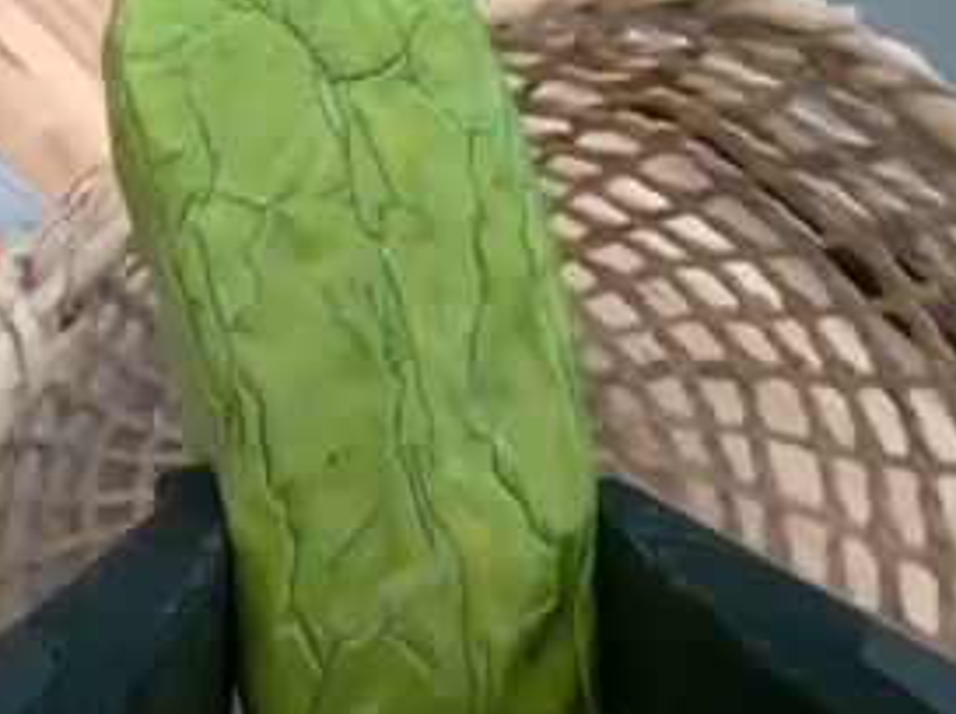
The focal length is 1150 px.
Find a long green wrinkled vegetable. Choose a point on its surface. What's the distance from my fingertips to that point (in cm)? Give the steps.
Where the fingertips would meet: pixel (427, 518), depth ~ 10.9 cm
Long green wrinkled vegetable: pixel (358, 355), depth ~ 9.3 cm
Forward = object depth - fingertip depth = 9.3 - 10.9 = -1.6 cm
Right of the fingertips ~ -0.7 cm
Down from the fingertips ~ -1.6 cm
Straight-line distance = sqrt(forward**2 + right**2 + down**2) = sqrt((-1.6)**2 + (-0.7)**2 + (-1.6)**2) = 2.4 cm
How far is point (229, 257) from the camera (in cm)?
9.5
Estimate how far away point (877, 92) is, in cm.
25.6
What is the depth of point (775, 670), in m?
0.07
